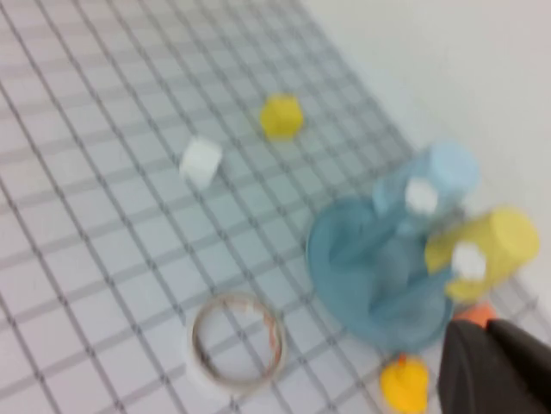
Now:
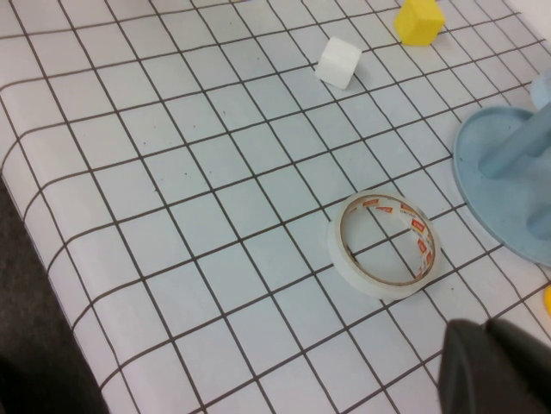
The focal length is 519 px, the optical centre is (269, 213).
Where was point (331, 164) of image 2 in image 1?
[190, 266]
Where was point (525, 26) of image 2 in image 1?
[381, 115]
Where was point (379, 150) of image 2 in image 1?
[238, 248]
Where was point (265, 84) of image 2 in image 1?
[127, 186]
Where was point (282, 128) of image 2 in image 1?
[143, 231]
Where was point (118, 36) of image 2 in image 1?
out of view
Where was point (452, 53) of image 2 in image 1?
[311, 145]
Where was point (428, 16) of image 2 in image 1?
[286, 116]
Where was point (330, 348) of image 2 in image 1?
out of view
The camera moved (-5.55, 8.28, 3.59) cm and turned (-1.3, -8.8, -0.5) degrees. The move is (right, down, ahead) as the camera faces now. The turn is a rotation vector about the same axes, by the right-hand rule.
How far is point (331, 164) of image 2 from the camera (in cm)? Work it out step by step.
In image 1: (190, 266)
Lens distortion: small
With the camera's turn undone = (190, 266) rotated by (1.3, 8.8, 0.5) degrees = (270, 253)
Parallax in y = 253 − 164 = 89 px
Pixels from centre = 253 − 213 = 40 px
Depth = (focal length × move down − pixels from centre × move ahead) ÷ parallax = (519 × 8.28 − 40 × 3.59) ÷ 89 = (4297.32 − 143.6) ÷ 89 = 4153.72 ÷ 89 = 46.7 cm
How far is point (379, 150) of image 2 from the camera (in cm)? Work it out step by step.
In image 1: (238, 248)
Lens distortion: small
With the camera's turn undone = (238, 248) rotated by (1.3, 8.8, 0.5) degrees = (318, 236)
Parallax in y = 236 − 150 = 86 px
Pixels from centre = 236 − 213 = 23 px
Depth = (focal length × move down − pixels from centre × move ahead) ÷ parallax = (519 × 8.28 − 23 × 3.59) ÷ 86 = (4297.32 − 82.57) ÷ 86 = 4214.75 ÷ 86 = 49.0 cm
